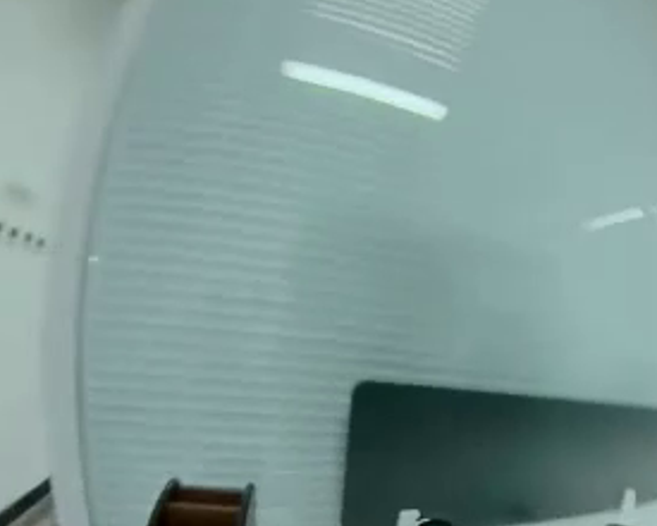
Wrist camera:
How far into the scene is pixel (242, 216), counting from the camera in mm? A rough figure will do. Digits only.
547

how far away is pixel (144, 414) from the camera in this shot
Report lengths in mm. A rough figure will do. Digits only.
481

Are the camera and pixel (426, 350) separated by more than 1000 millimeters? Return a boolean.
False

Tell me if pixel (512, 194) is beyond 1000 millimeters from the camera. Return a boolean.
False

Which has the larger depth value, pixel (256, 125) or pixel (206, 426)?
pixel (256, 125)

